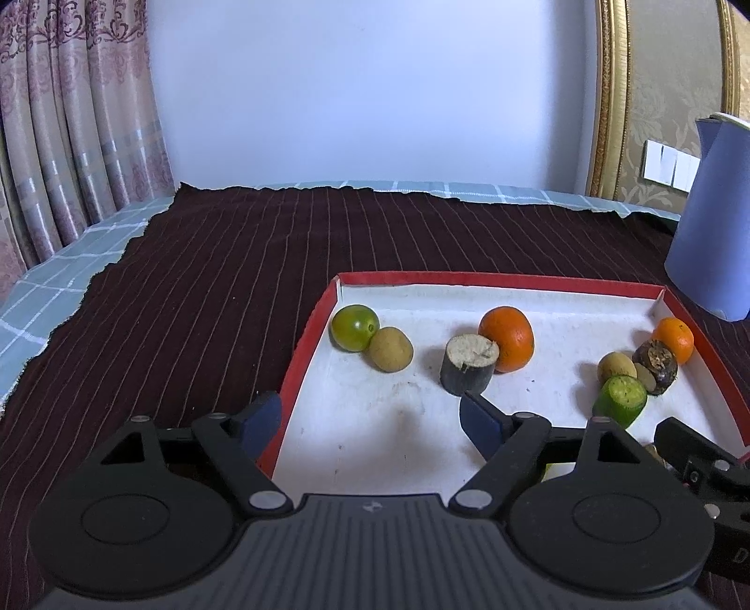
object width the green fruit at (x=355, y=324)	3 centimeters.
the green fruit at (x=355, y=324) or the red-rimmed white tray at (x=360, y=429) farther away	The green fruit.
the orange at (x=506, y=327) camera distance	21 centimeters.
